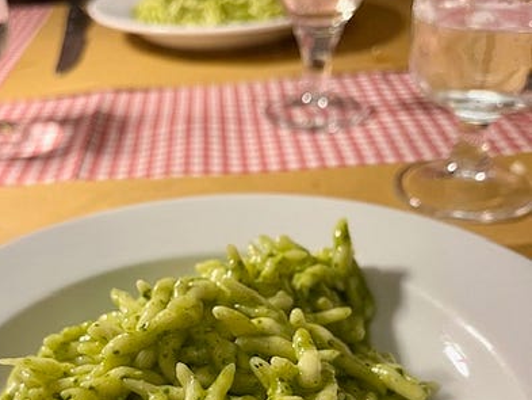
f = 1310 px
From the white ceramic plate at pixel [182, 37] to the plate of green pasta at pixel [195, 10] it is 0.07 metres.
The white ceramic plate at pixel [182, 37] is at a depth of 1.57 metres.
